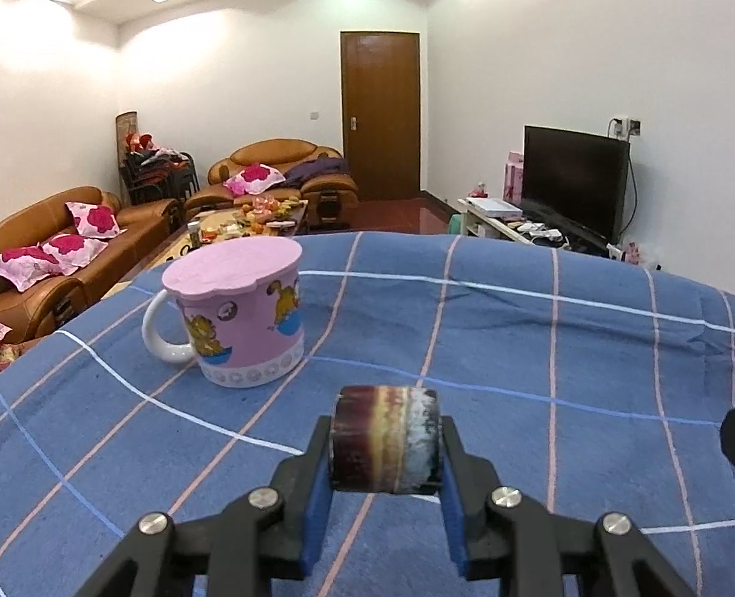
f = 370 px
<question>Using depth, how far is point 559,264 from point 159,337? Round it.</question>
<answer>33 cm</answer>
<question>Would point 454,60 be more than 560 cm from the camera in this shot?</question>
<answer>No</answer>
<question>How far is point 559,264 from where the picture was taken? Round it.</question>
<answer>28 cm</answer>
